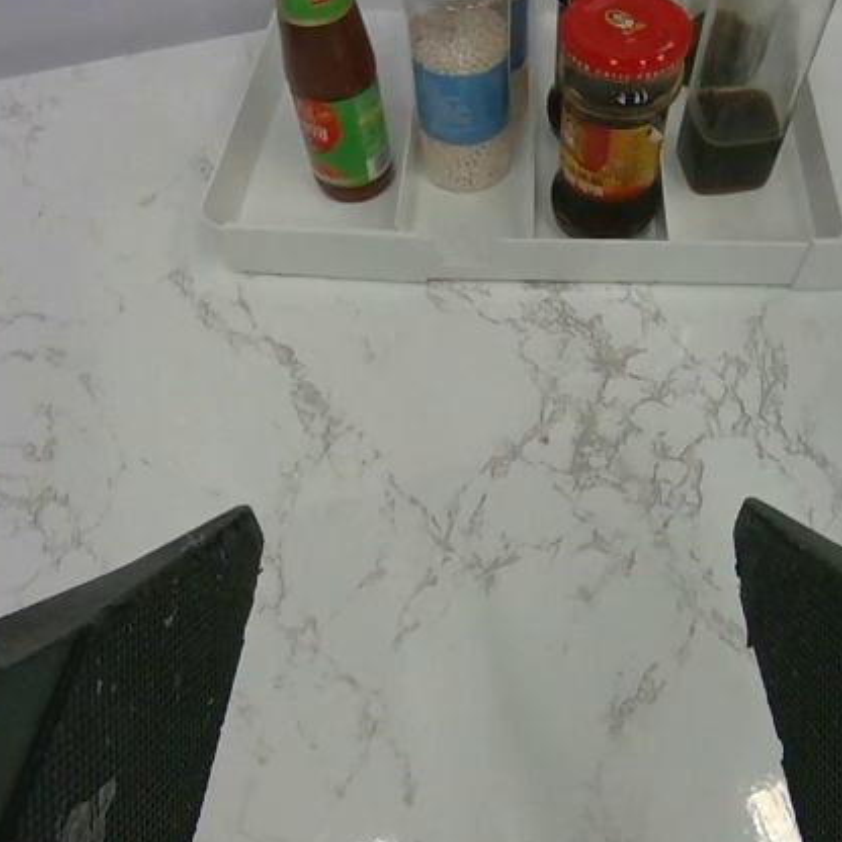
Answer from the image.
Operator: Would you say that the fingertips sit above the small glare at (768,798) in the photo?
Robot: Yes
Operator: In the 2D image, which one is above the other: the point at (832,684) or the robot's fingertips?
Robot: The robot's fingertips
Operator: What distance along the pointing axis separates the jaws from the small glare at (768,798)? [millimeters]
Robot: 11 mm
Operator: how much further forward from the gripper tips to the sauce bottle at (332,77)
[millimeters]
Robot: 345 mm
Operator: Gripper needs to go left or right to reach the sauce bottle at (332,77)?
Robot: Left
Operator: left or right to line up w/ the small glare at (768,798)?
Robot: Right
